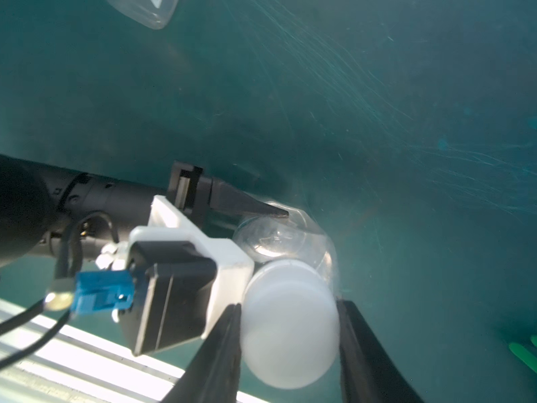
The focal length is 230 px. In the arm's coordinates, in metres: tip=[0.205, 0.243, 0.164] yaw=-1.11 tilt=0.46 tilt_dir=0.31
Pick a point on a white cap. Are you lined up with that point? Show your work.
White cap: pixel (288, 324)
Going straight down, the gripper lands at: (282, 318)
Offset right in the image ≈ 0.002 m
Offset up in the image ≈ 0.004 m
Image right, in the arm's axes = (cos(yaw), sin(yaw)) = (cos(-1.11), sin(-1.11)) = (0.445, -0.896)
Image up, in the arm's axes = (-sin(yaw), cos(yaw)) = (0.896, 0.445)
Move = offset right × image right + offset up × image up = 0.002 × (0.445, -0.896) + 0.004 × (0.896, 0.445) = (0.004, 0.000) m
New position = tip + move = (0.205, 0.243) + (0.004, 0.000) = (0.209, 0.243) m
Distance to move = √(0.004² + 0.000²) = 0.004 m
Lined up (within 0.02 m)? 0.004 < 0.02, so yes
